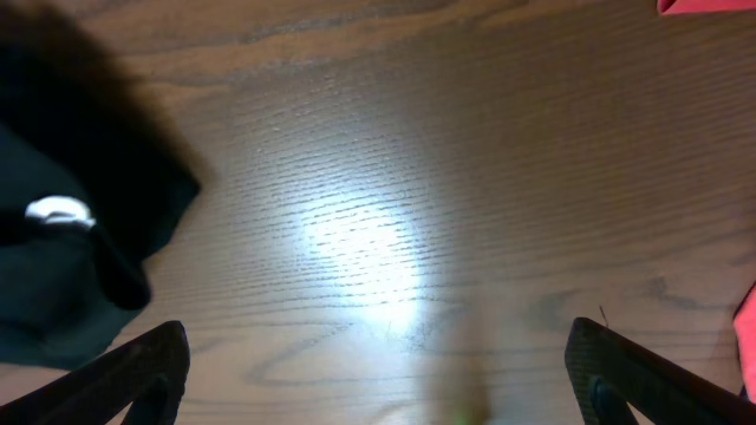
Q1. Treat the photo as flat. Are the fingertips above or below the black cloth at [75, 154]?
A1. below

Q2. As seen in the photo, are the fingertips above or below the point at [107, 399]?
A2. above

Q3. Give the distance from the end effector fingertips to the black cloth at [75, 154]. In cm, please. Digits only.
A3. 23

